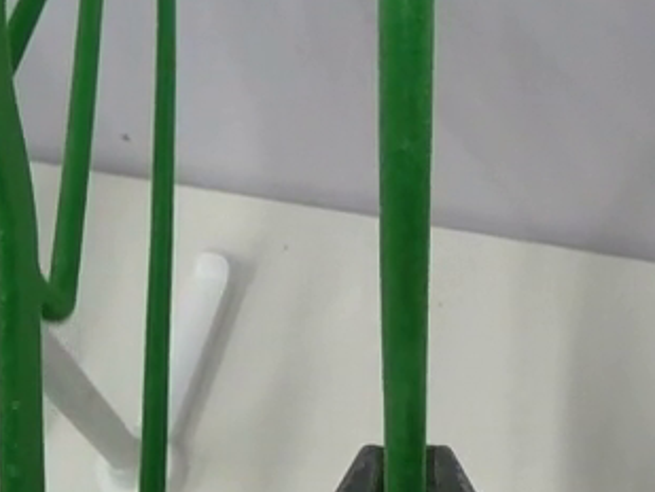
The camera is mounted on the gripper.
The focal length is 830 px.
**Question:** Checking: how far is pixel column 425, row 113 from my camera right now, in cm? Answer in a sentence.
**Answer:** Looking through the camera, pixel column 425, row 113 is about 10 cm away.

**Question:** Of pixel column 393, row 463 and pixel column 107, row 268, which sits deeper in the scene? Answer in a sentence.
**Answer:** Of pixel column 393, row 463 and pixel column 107, row 268, the camera is farther from pixel column 107, row 268.

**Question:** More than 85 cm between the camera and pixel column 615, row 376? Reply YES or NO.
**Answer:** NO

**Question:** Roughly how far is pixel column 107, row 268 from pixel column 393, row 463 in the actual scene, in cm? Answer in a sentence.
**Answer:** The distance of pixel column 107, row 268 from pixel column 393, row 463 is about 65 cm.

